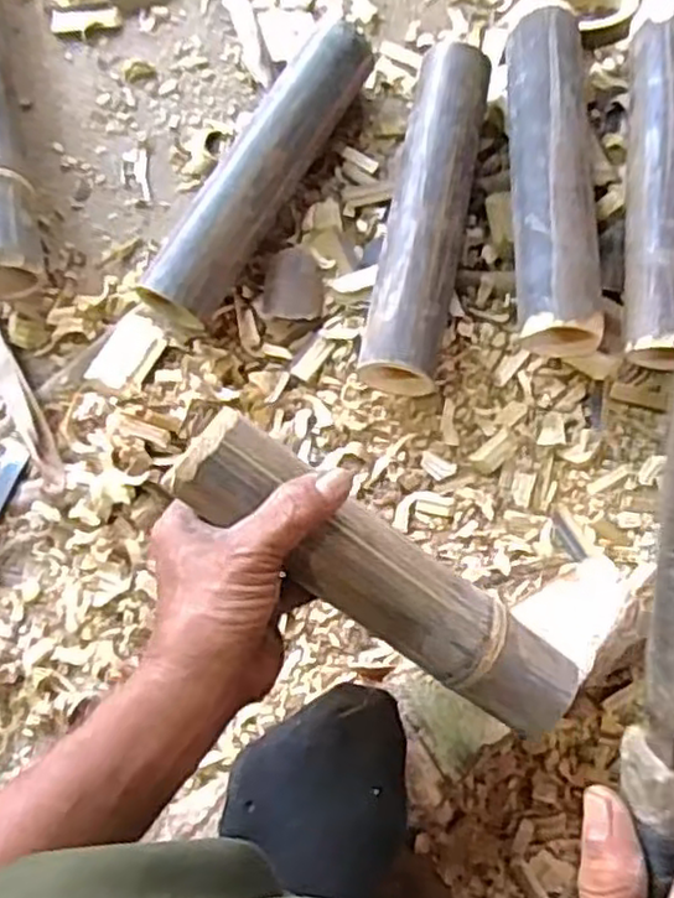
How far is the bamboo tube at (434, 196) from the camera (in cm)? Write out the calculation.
Opposite edges: (463, 41), (391, 394)
True size: about 26.8 cm
Size in the image = sqrt((463 - 391)^2 + (394 - 41)^2) = 360 px
Focal length: about 820 px
Depth = focal length * true size / size in the image = 820 * 26.8 / 360 = 61.0 cm
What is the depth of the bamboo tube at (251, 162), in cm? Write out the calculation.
Opposite edges: (358, 28), (167, 315)
True size: about 26.2 cm
Size in the image = sqrt((358 - 167)^2 + (315 - 28)^2) = 345 px
Depth = focal length * true size / size in the image = 820 * 26.2 / 345 = 62.3 cm
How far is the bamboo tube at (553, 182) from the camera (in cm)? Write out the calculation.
Opposite edges: (539, 5), (564, 358)
True size: about 26.3 cm
Size in the image = sqrt((564 - 539)^2 + (358 - 5)^2) = 354 px
Depth = focal length * true size / size in the image = 820 * 26.3 / 354 = 60.9 cm
